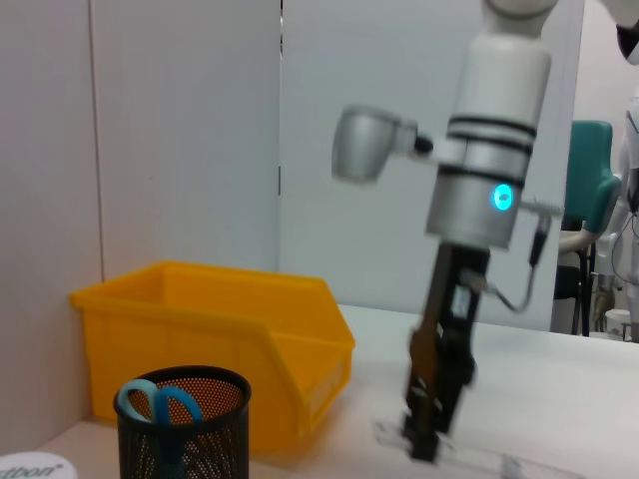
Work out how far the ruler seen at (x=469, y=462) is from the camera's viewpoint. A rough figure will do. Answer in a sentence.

Relative to the camera, the ruler seen at (x=469, y=462) sits at a depth of 500mm.

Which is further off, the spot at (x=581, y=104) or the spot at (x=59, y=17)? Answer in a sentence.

For the spot at (x=581, y=104) versus the spot at (x=59, y=17), the deeper object is the spot at (x=581, y=104).

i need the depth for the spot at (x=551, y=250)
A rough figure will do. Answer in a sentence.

Relative to the camera, the spot at (x=551, y=250) sits at a depth of 821mm.

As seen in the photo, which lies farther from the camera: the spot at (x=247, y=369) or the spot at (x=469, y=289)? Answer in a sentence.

When the spot at (x=247, y=369) and the spot at (x=469, y=289) are compared by camera distance, the farther is the spot at (x=247, y=369).

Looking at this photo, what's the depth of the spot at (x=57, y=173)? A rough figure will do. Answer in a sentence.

The range from the camera to the spot at (x=57, y=173) is 498mm.

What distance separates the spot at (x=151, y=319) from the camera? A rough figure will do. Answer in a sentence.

The photo places the spot at (x=151, y=319) at a depth of 500mm.

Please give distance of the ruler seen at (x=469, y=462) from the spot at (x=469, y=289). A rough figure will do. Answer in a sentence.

A straight line from the ruler seen at (x=469, y=462) to the spot at (x=469, y=289) would be 178mm long.

